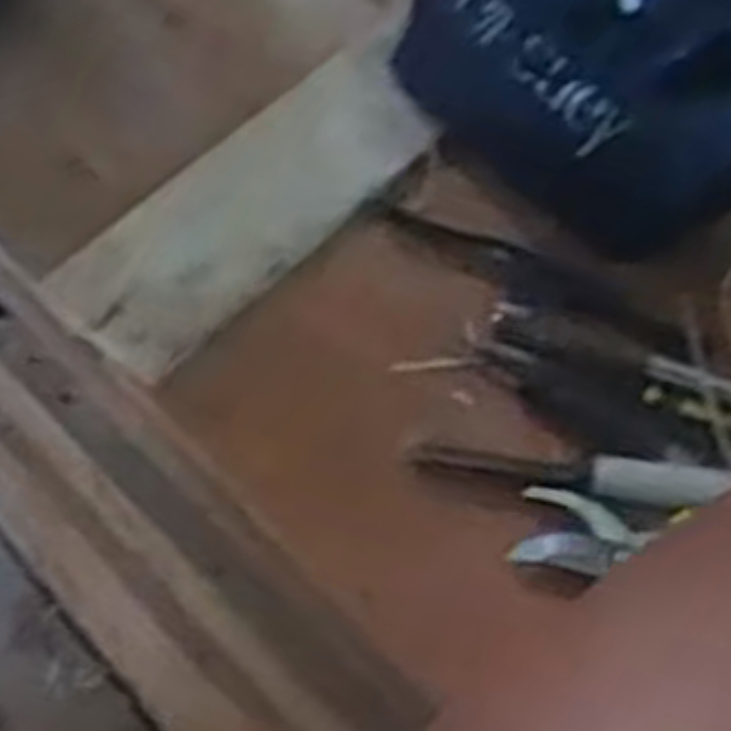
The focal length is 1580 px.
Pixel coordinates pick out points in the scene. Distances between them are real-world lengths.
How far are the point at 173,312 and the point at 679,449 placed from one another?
272 millimetres

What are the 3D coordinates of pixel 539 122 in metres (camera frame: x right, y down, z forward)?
(0.093, -0.131, 0.860)

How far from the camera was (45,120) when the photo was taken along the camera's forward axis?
0.932 m

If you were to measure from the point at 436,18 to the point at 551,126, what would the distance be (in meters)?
0.086

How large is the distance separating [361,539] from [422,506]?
3.8 centimetres

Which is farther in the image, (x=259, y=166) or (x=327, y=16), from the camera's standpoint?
(x=327, y=16)

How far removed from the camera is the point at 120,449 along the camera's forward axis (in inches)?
34.65

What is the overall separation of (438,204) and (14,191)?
0.807 feet

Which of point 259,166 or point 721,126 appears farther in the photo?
point 259,166

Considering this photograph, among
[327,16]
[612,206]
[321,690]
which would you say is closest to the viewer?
[321,690]

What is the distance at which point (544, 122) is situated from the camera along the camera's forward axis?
0.859m

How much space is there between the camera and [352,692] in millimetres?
775

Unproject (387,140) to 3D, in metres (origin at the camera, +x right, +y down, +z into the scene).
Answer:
(0.013, -0.132, 0.925)

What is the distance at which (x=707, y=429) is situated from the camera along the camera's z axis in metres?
0.823

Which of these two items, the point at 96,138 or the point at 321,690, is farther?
the point at 96,138

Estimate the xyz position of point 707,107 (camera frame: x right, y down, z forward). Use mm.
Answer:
(170, -129, 805)

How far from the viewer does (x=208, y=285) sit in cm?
86.1

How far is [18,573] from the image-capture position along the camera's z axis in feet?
3.475

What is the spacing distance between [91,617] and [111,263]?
0.268m

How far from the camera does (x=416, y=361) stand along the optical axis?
858 mm

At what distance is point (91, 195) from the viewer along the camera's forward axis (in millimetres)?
925

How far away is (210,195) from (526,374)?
19.9cm

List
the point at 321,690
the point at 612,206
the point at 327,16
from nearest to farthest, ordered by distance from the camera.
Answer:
the point at 321,690 < the point at 612,206 < the point at 327,16
